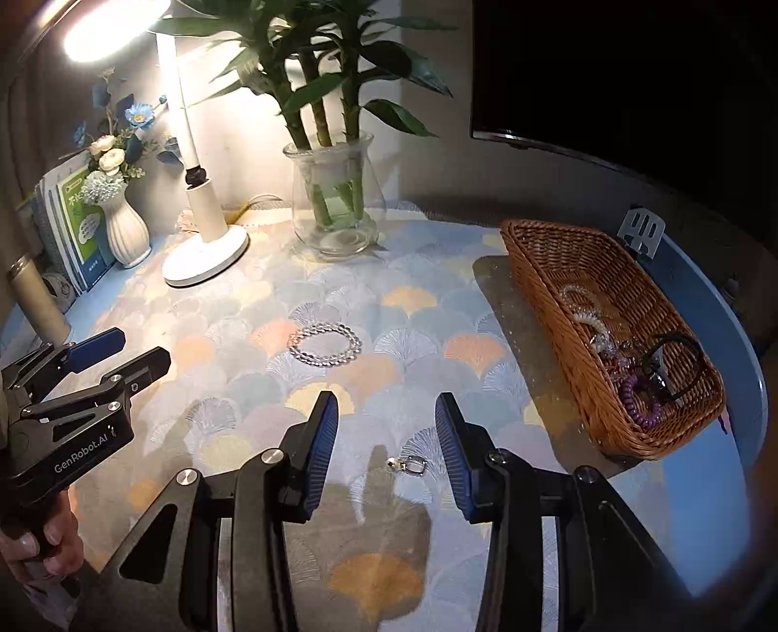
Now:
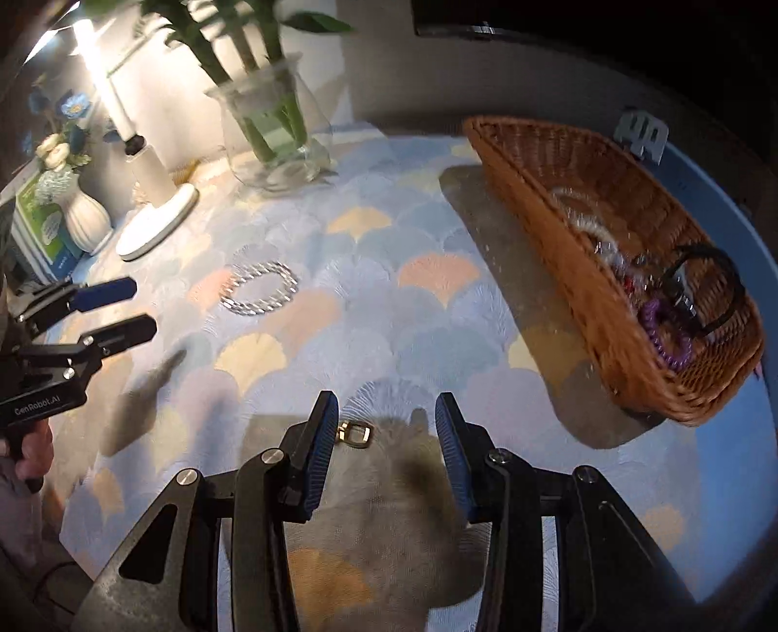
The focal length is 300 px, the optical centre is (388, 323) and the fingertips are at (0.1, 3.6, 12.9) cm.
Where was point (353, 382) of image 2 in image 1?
[412, 428]
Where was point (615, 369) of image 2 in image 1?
[600, 426]
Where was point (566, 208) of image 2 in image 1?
[572, 303]
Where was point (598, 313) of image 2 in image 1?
[589, 386]
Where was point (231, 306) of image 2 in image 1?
[299, 356]
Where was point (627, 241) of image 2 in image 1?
[618, 329]
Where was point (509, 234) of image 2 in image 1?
[527, 322]
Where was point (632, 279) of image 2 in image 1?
[618, 361]
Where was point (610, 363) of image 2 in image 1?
[596, 422]
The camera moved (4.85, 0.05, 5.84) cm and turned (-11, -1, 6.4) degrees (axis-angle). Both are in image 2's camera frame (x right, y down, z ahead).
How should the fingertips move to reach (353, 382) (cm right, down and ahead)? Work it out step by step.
In image 1: (412, 428)
Lens distortion: small
Without the rotation = (412, 428) rotated by (11, 1, -6.4) degrees = (424, 364)
Parallax in x = 424 − 353 = 71 px
Pixels from centre = 424 − 388 = 36 px
Depth = (focal length × move right − pixels from centre × move ahead) / parallax = (300 × 4.85 − 36 × 5.84) / 71 = (1455 − 210.24) / 71 = 1244.76 / 71 = 17.5 cm
Right of the camera = (x − centre x) × depth / focal length = (353 − 388) × 17.5 / 300 = -2.0 cm
Down from the camera = (y − centre y) × depth / focal length = (382 − 323) × 17.5 / 300 = 3.4 cm
From the fingertips = (right, down, depth) − fingertips = (-2.0, 3.4, 17.5) − (0.1, 3.6, 12.9) = (-2.1, -0.2, 4.6) cm
Is that point where the fingertips would close? no
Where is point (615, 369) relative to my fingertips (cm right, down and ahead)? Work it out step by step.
In image 1: (600, 426)
Lens distortion: too large to triangulate
Depth ≈ 12.4 cm
Right of the camera ≈ 12.1 cm
Down from the camera ≈ 2.5 cm
From the fingertips = (right, down, depth) − fingertips = (12.1, 2.5, 12.4) − (0.1, 3.6, 12.9) = (12.0, -1.1, -0.5) cm
Is that point where the fingertips would close? no
